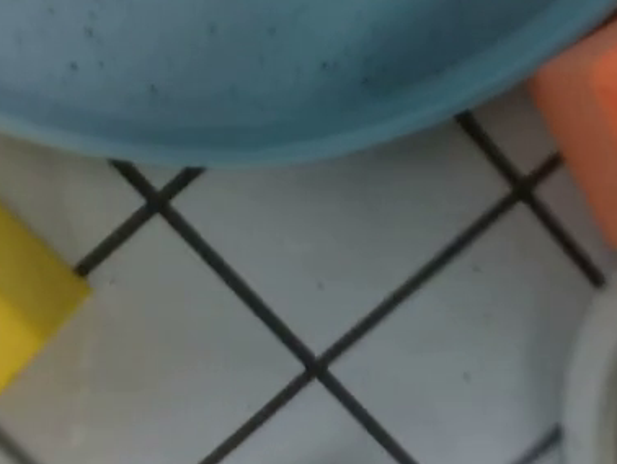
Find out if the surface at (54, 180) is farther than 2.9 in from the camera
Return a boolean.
True
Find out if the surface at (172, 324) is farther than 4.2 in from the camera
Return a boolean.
True
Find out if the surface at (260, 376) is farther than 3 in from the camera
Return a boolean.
True
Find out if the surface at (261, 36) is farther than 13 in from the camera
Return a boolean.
False
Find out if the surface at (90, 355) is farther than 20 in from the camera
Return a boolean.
False
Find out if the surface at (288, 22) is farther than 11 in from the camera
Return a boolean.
False
